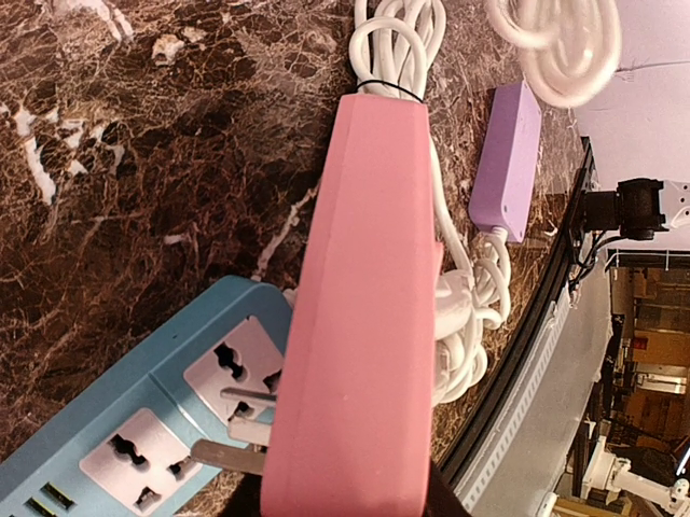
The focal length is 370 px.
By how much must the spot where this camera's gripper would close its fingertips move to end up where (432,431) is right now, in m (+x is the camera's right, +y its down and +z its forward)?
(0.072, 0.076, 0.162)

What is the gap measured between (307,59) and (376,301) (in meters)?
0.153

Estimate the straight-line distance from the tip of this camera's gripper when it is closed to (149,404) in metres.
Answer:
0.064

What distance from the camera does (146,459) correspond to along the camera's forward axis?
0.336 feet

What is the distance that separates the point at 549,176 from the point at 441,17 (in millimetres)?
302

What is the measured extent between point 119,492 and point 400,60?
9.30 inches

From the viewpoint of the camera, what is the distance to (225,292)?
130mm

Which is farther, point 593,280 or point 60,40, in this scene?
point 593,280

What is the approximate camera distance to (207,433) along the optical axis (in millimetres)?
116

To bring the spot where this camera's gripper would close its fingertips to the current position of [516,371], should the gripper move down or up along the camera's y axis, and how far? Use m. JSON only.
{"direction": "down", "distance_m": 0.065}

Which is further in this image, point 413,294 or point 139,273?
point 139,273

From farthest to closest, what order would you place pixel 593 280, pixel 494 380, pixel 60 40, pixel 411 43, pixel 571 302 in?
pixel 593 280 > pixel 571 302 > pixel 494 380 > pixel 411 43 > pixel 60 40

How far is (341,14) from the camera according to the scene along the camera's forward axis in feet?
0.617

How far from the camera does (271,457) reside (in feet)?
0.196

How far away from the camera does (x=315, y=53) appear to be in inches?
6.98

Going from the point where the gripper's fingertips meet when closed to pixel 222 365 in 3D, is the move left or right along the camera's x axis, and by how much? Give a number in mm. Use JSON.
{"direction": "left", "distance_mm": 42}

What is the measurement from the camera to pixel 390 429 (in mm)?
61

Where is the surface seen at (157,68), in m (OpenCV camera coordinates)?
(-0.074, -0.079, 0.127)

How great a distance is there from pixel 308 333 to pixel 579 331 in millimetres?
635

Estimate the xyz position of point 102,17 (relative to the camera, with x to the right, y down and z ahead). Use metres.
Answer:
(-0.096, -0.100, 0.108)

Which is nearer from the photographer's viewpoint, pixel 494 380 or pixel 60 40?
pixel 60 40

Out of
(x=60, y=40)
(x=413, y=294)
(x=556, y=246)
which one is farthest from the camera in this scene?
(x=556, y=246)

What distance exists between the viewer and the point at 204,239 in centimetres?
14.6

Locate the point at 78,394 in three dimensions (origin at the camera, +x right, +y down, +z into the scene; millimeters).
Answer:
(-99, 52, 111)

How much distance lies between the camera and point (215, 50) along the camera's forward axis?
0.467ft

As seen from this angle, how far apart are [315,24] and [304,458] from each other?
0.668 ft

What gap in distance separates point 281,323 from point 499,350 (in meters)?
0.265
